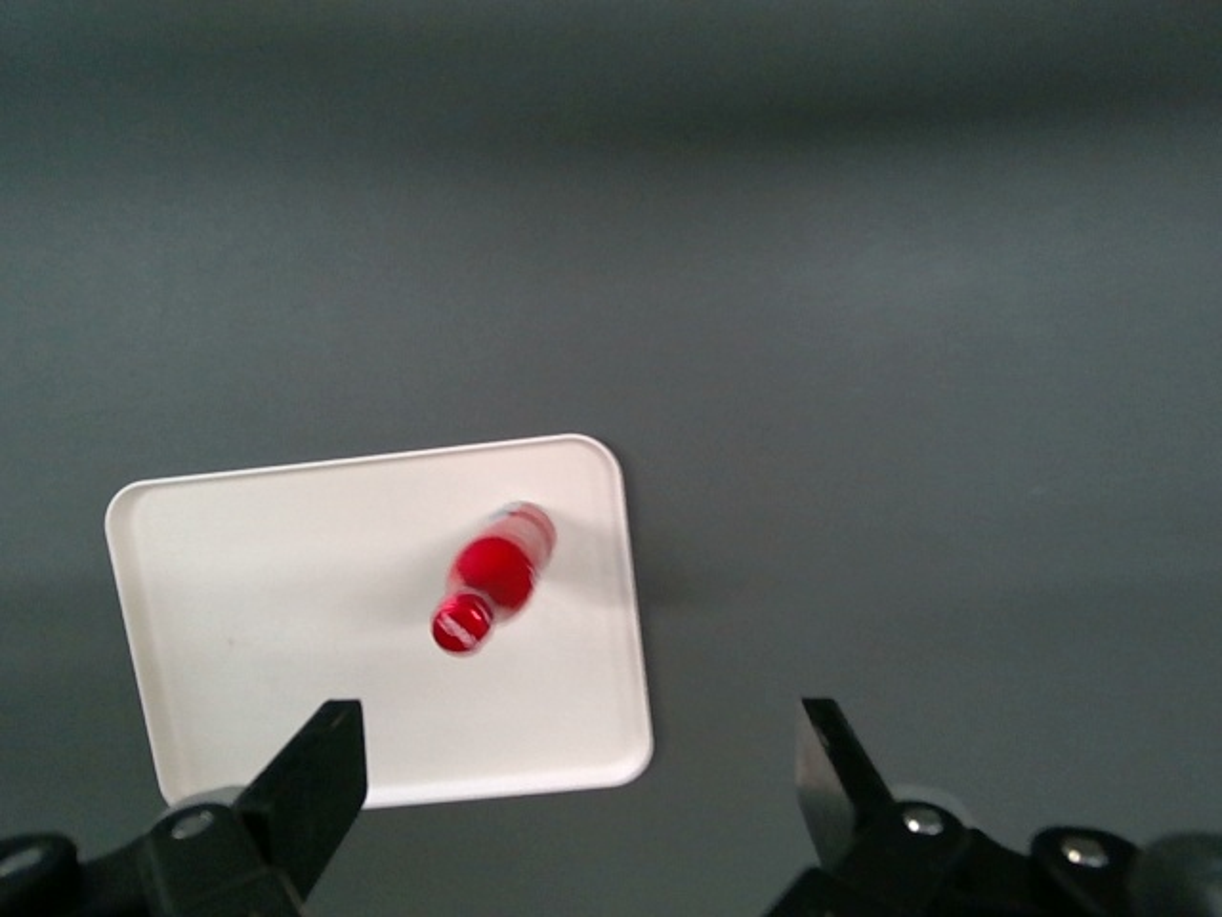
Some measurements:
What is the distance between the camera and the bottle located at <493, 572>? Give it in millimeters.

The camera is separated from the bottle located at <493, 572> by 398mm.

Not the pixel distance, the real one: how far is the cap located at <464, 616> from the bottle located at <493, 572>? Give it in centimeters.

The distance separating the cap located at <464, 616> and the bottle located at <493, 572> is roughly 5cm.

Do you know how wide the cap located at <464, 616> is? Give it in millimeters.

From the image, the width of the cap located at <464, 616> is estimated at 28mm.

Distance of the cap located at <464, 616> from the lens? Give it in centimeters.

In this image, the depth of the cap located at <464, 616> is roughly 35cm.

